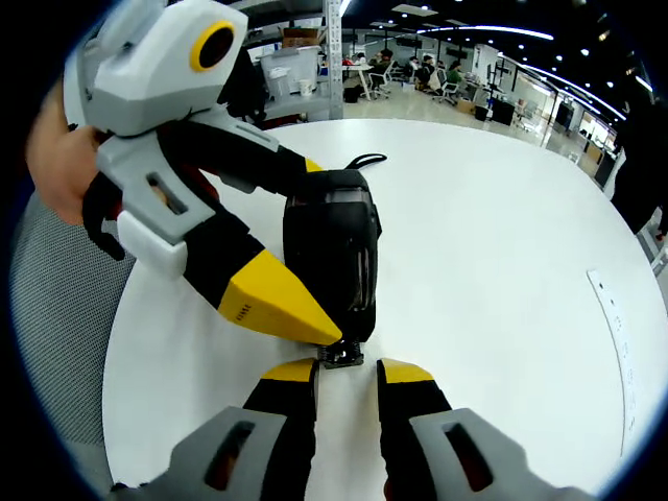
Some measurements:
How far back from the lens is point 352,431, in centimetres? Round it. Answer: 10 cm.
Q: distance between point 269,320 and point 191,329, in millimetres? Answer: Straight line: 120 mm.
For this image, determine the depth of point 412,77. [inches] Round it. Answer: Roughly 159 in.
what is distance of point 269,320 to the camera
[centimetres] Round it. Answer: Maybe 8 cm.
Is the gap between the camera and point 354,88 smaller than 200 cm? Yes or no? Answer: No.
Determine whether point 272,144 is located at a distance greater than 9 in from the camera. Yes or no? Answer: No.
